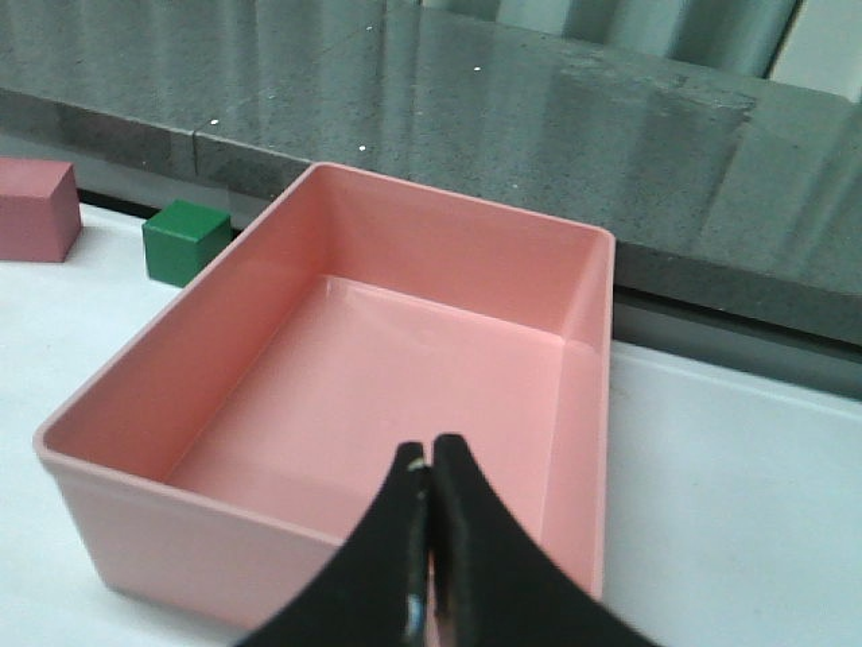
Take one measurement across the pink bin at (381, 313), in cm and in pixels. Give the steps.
Real span ≈ 25.1 cm
Edge pixels: (83, 388), (606, 407)
Span in the image = sqrt((606 - 83)^2 + (407 - 388)^2) = 523 px
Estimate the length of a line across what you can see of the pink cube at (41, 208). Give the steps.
Real span ≈ 8.1 cm
Edge pixels: (41, 161), (41, 260)
Span in the image = 260 - 161 = 99 px
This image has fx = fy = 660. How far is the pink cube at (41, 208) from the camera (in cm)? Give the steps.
Depth = focal length * real span / span in the image = 660 * 8.1 / 99 = 54.0 cm
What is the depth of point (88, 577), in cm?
33.6
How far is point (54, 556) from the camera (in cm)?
34.3
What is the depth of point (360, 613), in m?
0.066
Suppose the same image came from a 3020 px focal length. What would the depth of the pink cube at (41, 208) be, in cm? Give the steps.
Depth = focal length * real span / span in the image = 3020 * 8.1 / 99 = 247.1 cm
